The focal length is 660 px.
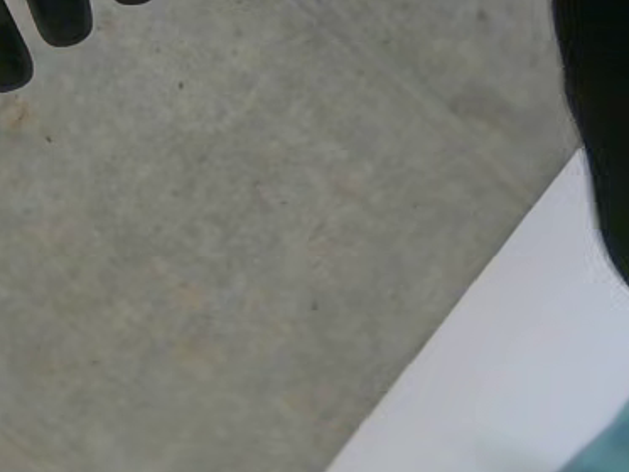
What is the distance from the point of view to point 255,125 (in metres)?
0.585

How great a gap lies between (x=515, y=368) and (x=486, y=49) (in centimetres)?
30.3

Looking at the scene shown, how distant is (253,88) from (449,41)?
0.188 meters

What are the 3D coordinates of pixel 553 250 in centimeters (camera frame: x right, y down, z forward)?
(19.3, 1.2, 55.1)

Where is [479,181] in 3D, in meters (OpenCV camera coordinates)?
(0.151, -0.051, 0.625)

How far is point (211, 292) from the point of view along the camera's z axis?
57.6cm

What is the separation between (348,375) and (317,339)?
0.140ft

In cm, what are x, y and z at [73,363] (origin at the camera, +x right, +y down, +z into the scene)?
(-20.7, 10.9, 55.3)

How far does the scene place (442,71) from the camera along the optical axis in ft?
2.032

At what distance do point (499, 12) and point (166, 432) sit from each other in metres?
0.489

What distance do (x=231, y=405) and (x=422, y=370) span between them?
0.169m

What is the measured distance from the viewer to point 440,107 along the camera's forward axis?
2.030ft

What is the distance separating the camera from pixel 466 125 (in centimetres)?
62.3

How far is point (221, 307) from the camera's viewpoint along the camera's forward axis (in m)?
0.578

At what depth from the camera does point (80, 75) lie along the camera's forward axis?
21.84 inches

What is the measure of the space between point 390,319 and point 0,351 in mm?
341

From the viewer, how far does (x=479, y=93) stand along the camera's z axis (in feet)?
2.054

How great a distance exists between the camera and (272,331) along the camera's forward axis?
0.587 metres
